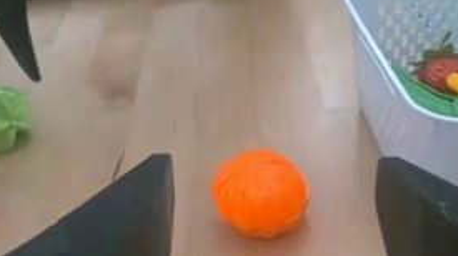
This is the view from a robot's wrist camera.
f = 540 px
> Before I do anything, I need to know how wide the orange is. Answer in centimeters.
5.4 cm.
